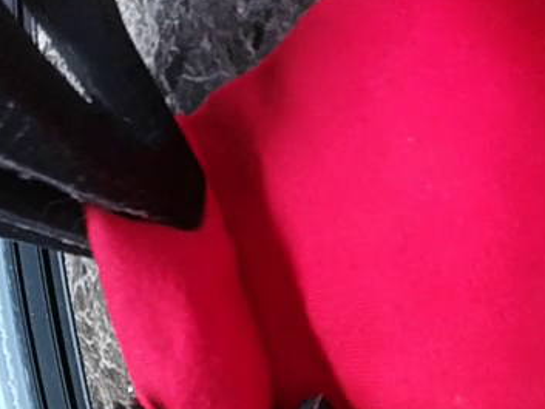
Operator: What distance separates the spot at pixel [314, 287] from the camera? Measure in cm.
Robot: It's about 8 centimetres away.
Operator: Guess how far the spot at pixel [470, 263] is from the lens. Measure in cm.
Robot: About 6 centimetres from the camera.
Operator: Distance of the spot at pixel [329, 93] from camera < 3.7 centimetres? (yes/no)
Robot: no
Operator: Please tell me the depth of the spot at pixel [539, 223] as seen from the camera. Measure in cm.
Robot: Approximately 6 centimetres.
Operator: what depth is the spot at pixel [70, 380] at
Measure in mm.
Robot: Estimated at 165 millimetres.
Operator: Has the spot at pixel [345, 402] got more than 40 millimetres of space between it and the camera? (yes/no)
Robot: yes
